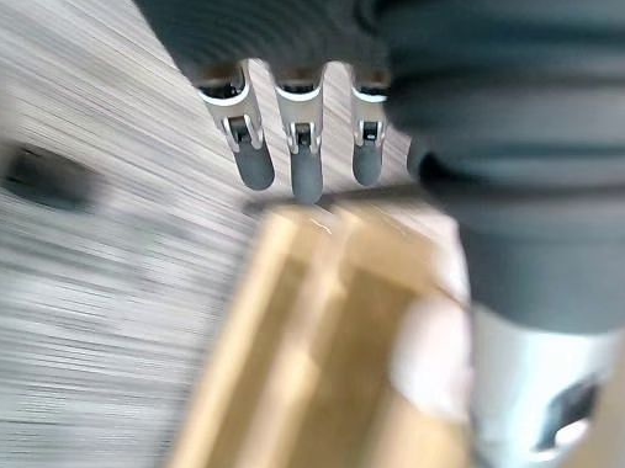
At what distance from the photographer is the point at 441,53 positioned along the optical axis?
0.050 m

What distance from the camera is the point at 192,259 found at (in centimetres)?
62.1

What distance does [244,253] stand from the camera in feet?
2.205

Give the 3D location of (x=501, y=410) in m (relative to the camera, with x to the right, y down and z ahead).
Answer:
(0.045, 0.042, 0.083)

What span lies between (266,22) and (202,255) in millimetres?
595

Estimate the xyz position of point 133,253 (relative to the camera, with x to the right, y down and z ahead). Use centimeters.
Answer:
(-26.2, 2.9, 57.2)

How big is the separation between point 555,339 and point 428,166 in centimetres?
4.1

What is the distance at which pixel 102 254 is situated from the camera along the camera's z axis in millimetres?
550

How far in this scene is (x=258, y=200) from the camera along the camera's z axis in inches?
25.00

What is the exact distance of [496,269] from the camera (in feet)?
0.230

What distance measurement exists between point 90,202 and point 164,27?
54.2cm

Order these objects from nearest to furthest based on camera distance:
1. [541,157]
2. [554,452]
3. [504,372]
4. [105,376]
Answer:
[541,157] → [504,372] → [554,452] → [105,376]

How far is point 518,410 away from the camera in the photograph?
0.264 feet

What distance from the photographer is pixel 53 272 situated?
518 millimetres

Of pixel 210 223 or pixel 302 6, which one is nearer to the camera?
pixel 302 6

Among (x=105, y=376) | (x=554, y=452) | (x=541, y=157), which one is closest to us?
(x=541, y=157)

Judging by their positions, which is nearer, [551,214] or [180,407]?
[551,214]

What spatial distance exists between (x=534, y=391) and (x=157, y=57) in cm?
63.9

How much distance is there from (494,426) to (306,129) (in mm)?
115

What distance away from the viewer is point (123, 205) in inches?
22.08

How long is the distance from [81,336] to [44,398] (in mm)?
87

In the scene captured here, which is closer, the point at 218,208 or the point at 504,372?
the point at 504,372

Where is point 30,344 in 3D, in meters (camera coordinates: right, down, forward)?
(-0.362, 0.143, 0.505)
